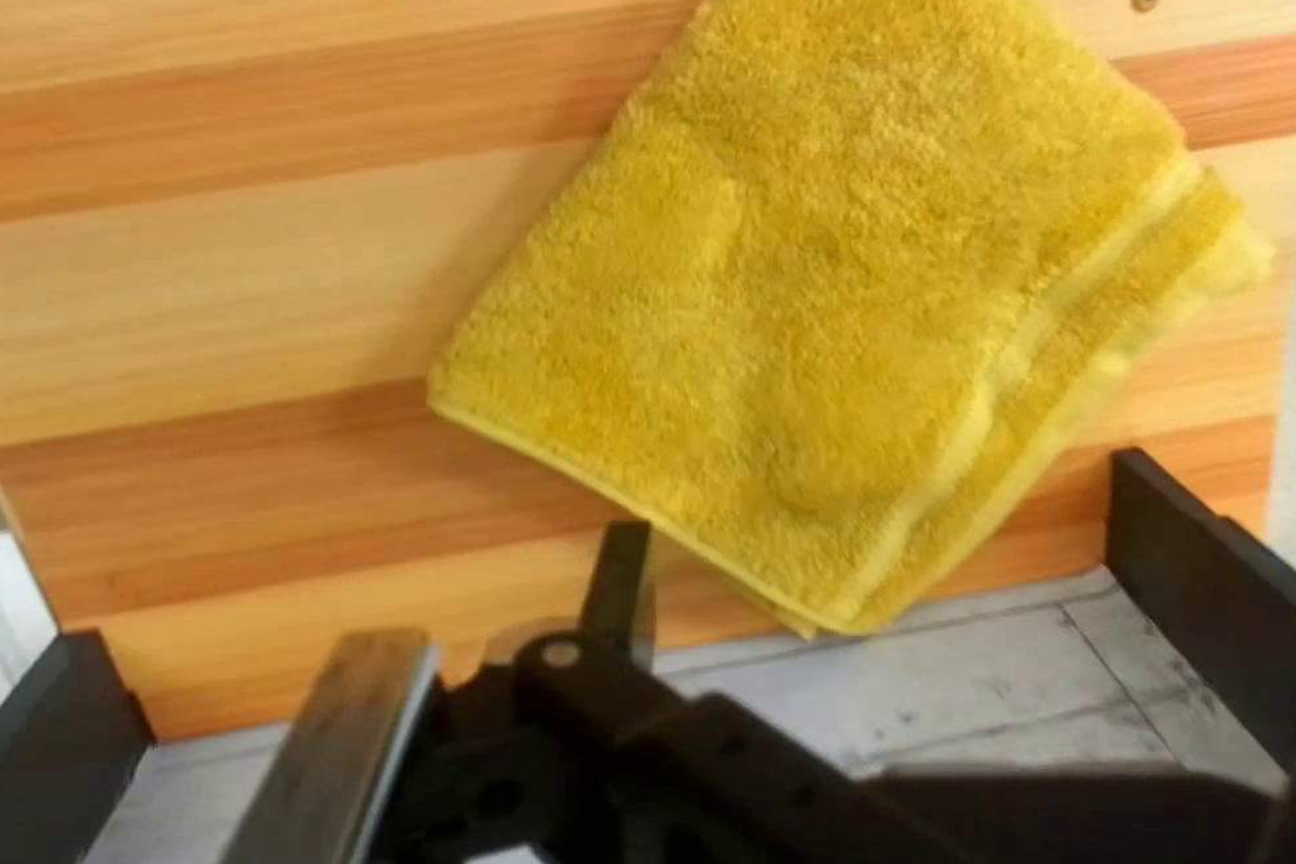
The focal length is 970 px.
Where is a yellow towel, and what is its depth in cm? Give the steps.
Pixel: (853, 269)
Opposite edges: (675, 536), (1064, 35)
Apparent size = √((1064 − 675)² + (536 − 35)²) = 634 px
Physical size ≈ 17.4 cm
Depth = focal length × physical size ÷ apparent size = 970 × 17.4 ÷ 634 = 26.6 cm
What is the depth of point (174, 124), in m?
0.245
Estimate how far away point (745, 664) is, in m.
0.313
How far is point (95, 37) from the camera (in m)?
0.236
